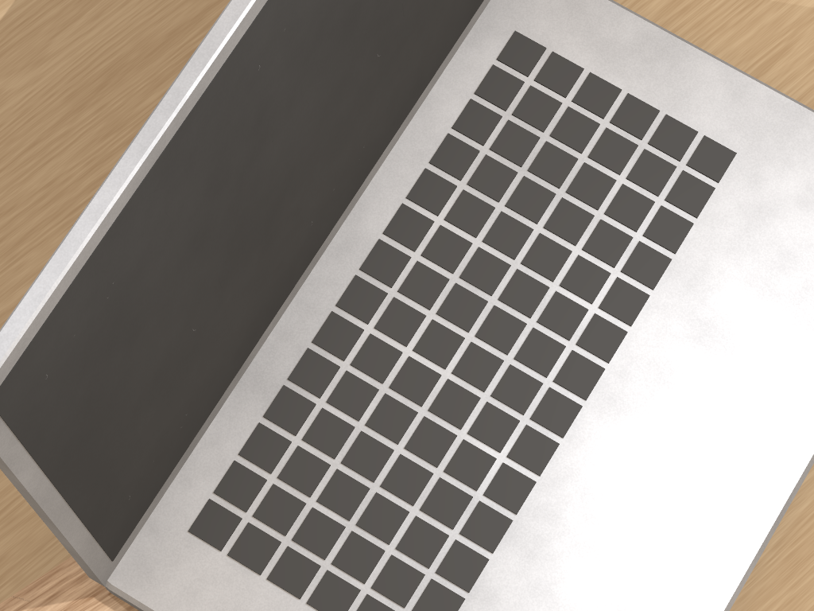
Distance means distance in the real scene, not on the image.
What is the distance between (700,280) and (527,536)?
0.440 ft

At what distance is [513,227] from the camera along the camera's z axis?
1.01m

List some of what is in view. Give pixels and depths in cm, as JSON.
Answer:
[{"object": "laptop", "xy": [428, 321], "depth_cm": 99.9}]

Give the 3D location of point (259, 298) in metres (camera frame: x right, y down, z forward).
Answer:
(-0.060, -0.003, 0.964)

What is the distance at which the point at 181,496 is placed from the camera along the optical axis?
0.97 m

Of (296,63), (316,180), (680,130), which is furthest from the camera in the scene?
(680,130)

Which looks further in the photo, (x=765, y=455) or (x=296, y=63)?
(x=765, y=455)

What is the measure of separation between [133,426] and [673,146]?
0.27 meters

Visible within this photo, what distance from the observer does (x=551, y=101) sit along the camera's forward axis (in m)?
1.03

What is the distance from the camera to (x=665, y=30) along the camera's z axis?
1044mm

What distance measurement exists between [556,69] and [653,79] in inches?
1.69

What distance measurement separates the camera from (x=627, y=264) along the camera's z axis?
1007mm

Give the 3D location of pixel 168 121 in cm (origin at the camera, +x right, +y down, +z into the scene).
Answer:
(-8.1, -6.3, 80.8)

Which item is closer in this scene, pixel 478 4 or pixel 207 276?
pixel 207 276

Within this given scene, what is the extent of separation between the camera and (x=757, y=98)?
3.389 ft

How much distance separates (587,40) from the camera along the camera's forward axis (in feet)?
3.42

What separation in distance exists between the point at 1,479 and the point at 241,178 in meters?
0.19

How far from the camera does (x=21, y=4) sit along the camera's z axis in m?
1.06
